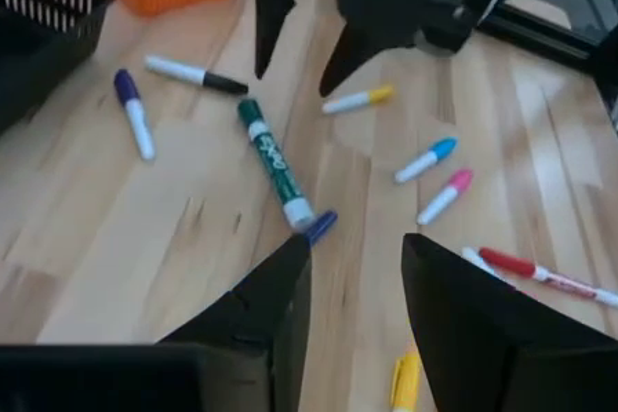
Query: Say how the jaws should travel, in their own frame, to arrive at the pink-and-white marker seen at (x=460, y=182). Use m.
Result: You'd move 0.111 m to the right, 0.080 m down and 0.269 m forward.
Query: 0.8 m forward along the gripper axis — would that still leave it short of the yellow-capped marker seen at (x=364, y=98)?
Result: No
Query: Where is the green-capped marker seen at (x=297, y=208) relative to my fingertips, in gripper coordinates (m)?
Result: In the tool frame, the offset from the fingertips to the green-capped marker seen at (x=297, y=208) is 0.027 m to the left, 0.072 m down and 0.193 m forward.
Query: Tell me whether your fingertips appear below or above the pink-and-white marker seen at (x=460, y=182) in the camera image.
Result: In the camera image, the fingertips are below the pink-and-white marker seen at (x=460, y=182).
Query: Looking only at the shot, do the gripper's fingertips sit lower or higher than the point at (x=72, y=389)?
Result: In the shot, the gripper's fingertips appear higher than the point at (x=72, y=389).
